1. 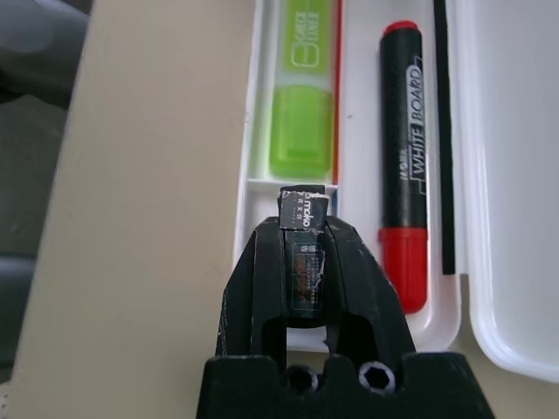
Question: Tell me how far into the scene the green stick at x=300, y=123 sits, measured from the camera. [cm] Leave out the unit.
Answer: 14.4

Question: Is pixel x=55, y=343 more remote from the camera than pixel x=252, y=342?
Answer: yes

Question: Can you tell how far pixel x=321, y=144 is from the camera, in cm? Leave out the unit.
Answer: 14.3

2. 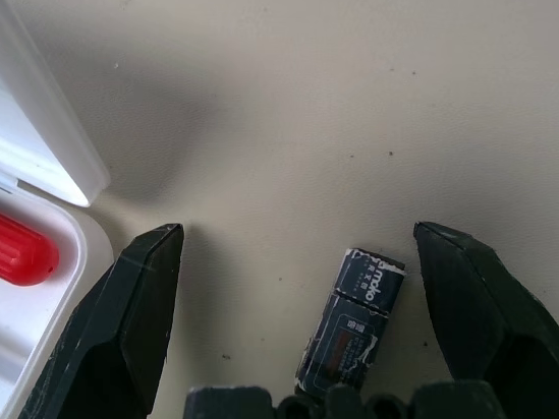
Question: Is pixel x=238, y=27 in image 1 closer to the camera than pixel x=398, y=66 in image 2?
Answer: no

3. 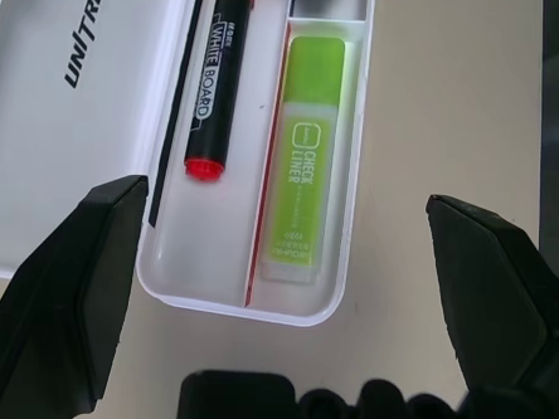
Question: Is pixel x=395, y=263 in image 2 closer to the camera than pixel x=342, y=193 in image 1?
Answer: yes

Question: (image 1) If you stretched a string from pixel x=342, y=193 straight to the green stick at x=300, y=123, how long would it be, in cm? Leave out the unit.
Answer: 3.4

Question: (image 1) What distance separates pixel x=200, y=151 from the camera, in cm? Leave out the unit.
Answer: 14.9

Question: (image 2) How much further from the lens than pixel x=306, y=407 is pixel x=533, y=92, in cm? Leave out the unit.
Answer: 6.0

